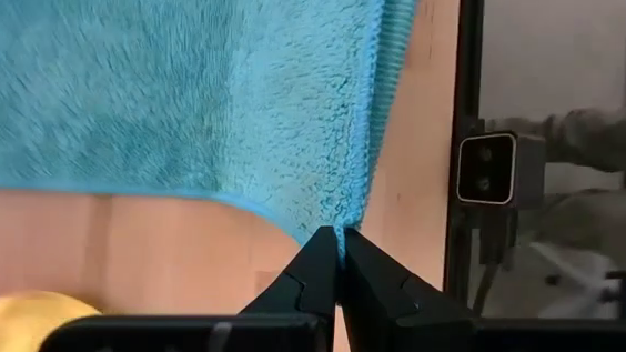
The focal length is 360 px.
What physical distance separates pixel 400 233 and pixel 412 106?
0.090 metres

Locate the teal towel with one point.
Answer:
(340, 227)

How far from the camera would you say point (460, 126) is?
0.862ft

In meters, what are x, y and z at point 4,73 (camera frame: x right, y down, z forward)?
(-0.157, -0.052, 0.182)

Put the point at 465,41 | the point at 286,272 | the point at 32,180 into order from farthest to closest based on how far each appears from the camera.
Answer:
the point at 465,41 > the point at 32,180 > the point at 286,272

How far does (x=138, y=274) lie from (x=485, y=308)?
244 millimetres

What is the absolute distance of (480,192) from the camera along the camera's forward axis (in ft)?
0.764

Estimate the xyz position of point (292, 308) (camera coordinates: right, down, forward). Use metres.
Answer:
(-0.003, 0.022, 0.059)

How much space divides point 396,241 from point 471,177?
66 millimetres

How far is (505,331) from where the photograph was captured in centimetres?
3.4

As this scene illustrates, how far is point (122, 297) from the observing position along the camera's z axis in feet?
0.651

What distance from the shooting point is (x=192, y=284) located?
210 mm

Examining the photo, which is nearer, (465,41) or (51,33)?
(51,33)

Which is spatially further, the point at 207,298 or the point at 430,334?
the point at 207,298

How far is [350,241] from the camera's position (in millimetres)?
92

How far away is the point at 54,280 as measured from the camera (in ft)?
0.619

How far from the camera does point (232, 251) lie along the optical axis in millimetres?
217

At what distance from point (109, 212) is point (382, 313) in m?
0.183
